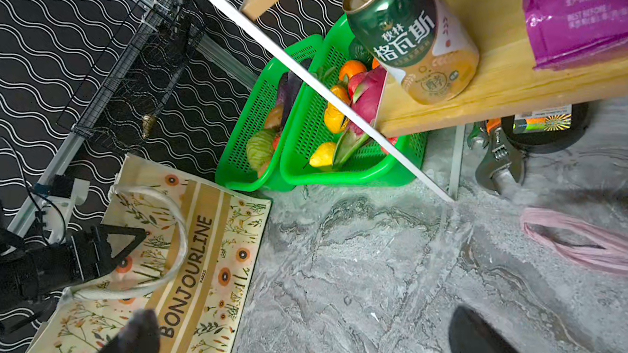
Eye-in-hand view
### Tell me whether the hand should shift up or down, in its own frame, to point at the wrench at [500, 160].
The gripper should go down.

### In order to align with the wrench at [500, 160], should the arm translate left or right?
Right.

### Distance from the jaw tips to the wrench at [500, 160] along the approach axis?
About 265 millimetres, forward only.

